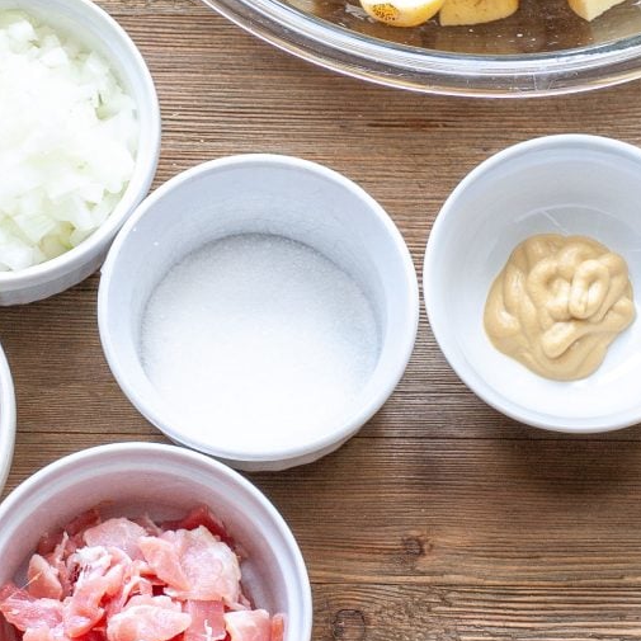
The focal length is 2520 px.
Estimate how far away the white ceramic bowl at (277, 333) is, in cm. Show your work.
Edge pixels: (96, 313), (418, 313)
True size ≈ 9.9 cm
Size in the image = 418 - 96 = 322 px
Distance from the camera = focal length × true size / size in the image = 2520 × 9.9 / 322 = 77.5 cm
